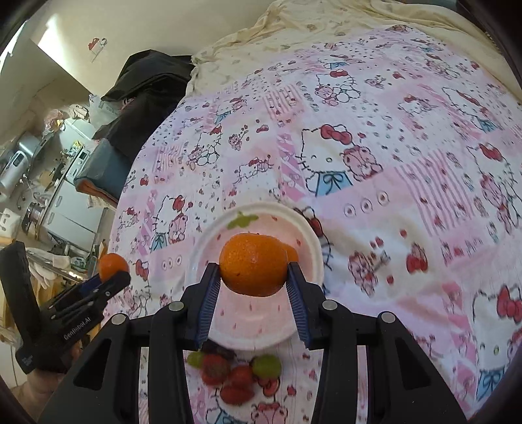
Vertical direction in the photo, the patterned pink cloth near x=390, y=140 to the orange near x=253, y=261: down.
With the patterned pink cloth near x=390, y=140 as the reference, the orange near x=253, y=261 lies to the left in the picture.
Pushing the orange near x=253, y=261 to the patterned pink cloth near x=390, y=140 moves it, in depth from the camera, farther
